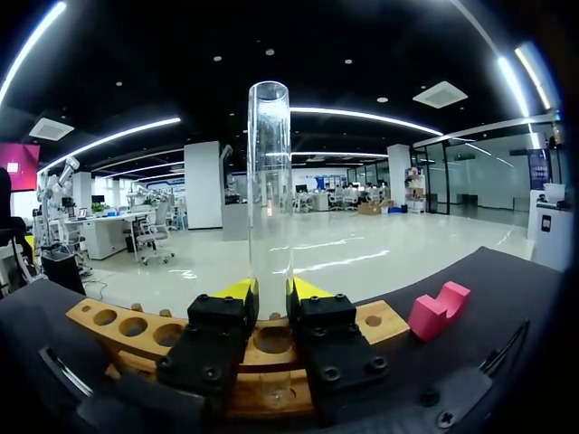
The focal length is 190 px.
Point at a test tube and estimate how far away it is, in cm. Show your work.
Position in the image: (270, 207)
Endpoints: (247, 201), (290, 200)
Size in the image = √((290 - 247)² + (201 - 200)²) = 43 px
Actual size ≈ 2.1 cm
Depth = focal length × actual size / size in the image = 190 × 2.1 / 43 = 9.3 cm
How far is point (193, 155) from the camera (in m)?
4.69
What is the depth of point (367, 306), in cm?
10.2
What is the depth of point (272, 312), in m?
0.09
